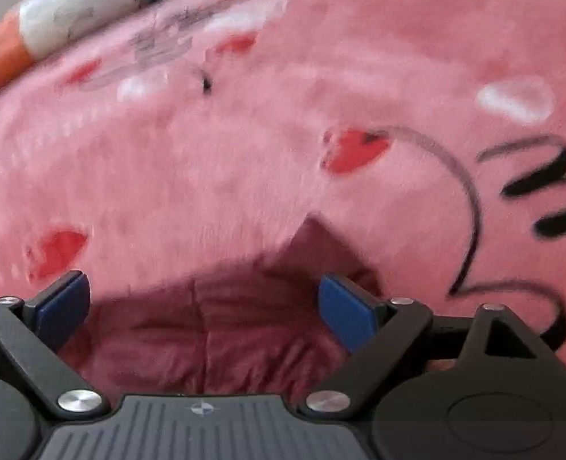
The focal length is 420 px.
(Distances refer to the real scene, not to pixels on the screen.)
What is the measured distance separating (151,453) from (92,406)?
0.014 m

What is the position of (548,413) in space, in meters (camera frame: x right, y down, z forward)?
(0.044, 0.031, 0.054)

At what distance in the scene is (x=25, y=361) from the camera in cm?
6.5

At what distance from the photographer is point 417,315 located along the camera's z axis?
0.092 meters

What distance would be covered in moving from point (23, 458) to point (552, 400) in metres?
0.081

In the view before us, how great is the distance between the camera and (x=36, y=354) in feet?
0.222

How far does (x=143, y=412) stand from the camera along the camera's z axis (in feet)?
0.188

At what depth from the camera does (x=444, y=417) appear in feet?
0.186

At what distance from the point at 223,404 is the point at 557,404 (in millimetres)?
56

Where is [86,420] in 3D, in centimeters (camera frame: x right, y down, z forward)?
(-2.9, 3.0, 5.5)

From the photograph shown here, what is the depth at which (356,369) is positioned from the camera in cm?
7.3

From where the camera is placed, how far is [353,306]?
110 mm

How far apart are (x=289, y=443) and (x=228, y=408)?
11mm

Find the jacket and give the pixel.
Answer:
(229, 327)

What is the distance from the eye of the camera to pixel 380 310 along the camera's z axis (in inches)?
3.97
